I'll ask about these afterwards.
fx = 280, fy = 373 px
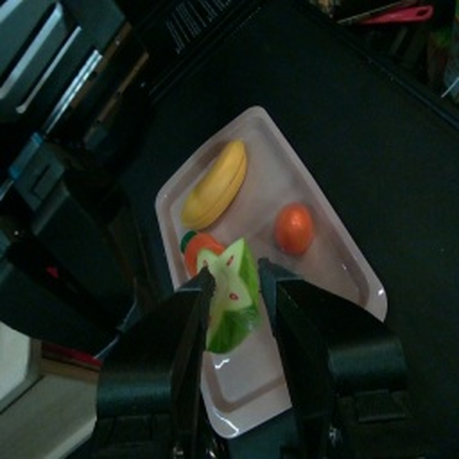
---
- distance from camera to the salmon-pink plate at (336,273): 22.0 cm.
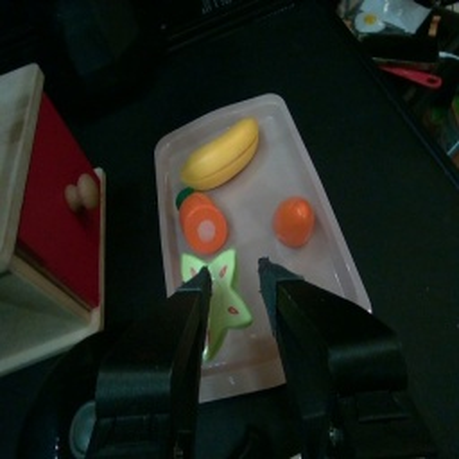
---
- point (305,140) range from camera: 28.4 cm.
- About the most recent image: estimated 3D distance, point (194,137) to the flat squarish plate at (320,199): 14.7 cm.
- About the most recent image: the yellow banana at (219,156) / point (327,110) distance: 12.5 cm.
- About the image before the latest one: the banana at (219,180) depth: 26.9 cm.
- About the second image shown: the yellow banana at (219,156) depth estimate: 26.1 cm.
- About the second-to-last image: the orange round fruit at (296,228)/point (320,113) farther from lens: Point (320,113).
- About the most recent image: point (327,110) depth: 29.5 cm.
